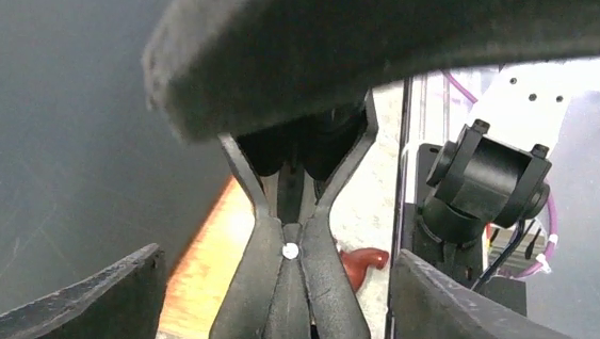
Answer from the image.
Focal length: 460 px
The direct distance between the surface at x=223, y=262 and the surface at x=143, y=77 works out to 179mm.
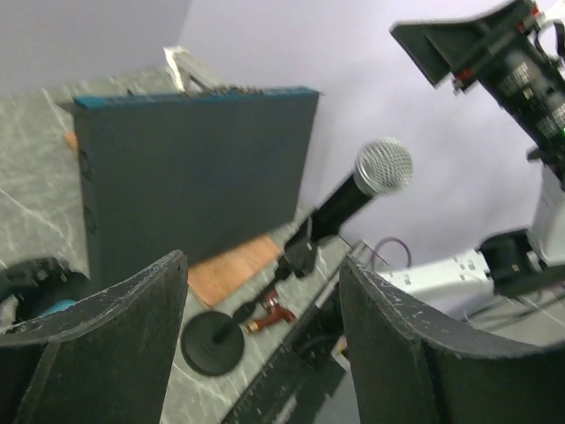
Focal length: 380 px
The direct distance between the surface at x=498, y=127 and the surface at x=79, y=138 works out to 710mm.
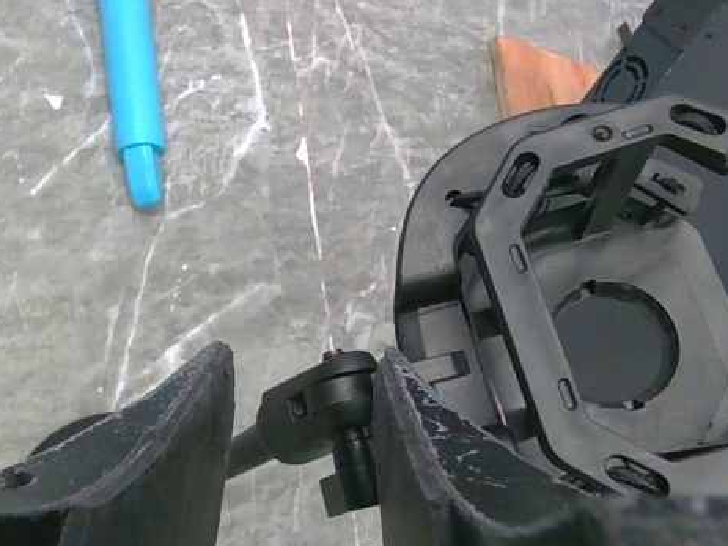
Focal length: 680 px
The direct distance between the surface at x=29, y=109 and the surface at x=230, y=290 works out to 171mm.
